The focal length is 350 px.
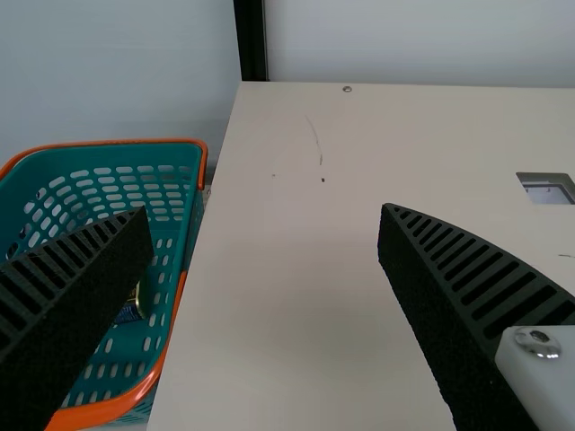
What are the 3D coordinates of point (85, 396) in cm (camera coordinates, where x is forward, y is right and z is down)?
(45.9, -26.7, 24.7)

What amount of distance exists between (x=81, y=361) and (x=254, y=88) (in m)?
0.50

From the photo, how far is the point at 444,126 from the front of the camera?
0.47m

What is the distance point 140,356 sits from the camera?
0.49m

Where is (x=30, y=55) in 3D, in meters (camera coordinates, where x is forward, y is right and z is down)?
(0.570, -0.421, -0.254)

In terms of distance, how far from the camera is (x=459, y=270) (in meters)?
0.09

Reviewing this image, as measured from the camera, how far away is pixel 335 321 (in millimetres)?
298

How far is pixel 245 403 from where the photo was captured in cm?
25.7

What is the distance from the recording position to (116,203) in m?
0.60

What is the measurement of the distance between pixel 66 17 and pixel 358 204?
0.52 metres

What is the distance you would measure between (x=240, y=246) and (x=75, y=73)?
48.0 centimetres

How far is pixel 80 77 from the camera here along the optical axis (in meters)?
0.60

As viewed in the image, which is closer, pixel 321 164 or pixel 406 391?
pixel 406 391

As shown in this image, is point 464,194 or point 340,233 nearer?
point 340,233

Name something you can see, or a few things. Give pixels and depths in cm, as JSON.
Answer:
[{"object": "can", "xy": [133, 308], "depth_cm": 50.5}]

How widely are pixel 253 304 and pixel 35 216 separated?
388mm

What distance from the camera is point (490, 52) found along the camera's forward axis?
545mm

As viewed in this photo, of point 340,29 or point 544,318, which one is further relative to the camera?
point 340,29
